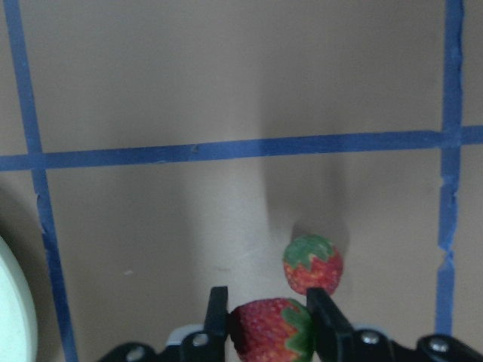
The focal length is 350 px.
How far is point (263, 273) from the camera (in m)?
0.209
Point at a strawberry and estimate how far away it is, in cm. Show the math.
Position in the image: (312, 260)
Edges: (284, 265), (342, 263)
Size in the image = √((342 - 284)² + (265 - 263)²) = 58 px
True size ≈ 3.0 cm
Distance from the camera = focal length × true size / size in the image = 350 × 3.0 / 58 = 18.1 cm
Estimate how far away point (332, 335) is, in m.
0.119
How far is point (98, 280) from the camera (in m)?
0.222
